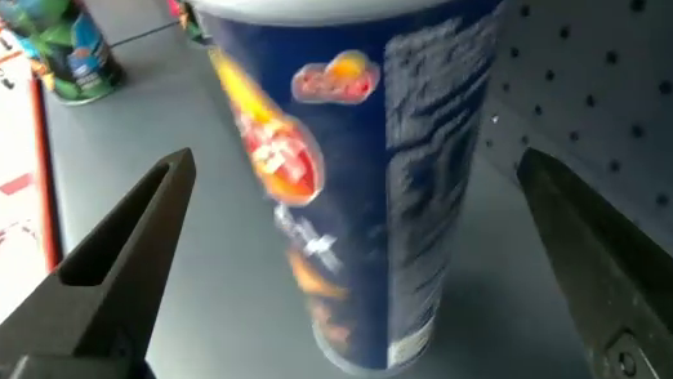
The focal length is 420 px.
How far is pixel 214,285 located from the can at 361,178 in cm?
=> About 19.0 cm, straight-line.
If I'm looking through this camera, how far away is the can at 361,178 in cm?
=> Estimated at 9.6 cm.
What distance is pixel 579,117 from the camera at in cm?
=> Depth: 23.1 cm.
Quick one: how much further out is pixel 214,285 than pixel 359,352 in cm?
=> It's 6.3 cm deeper.
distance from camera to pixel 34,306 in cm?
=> Close to 7.2 cm.
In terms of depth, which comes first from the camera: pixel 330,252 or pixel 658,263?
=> That would be pixel 658,263.
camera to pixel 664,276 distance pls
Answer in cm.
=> The depth is 8.1 cm.
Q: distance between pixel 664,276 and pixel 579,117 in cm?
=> roughly 17.4 cm
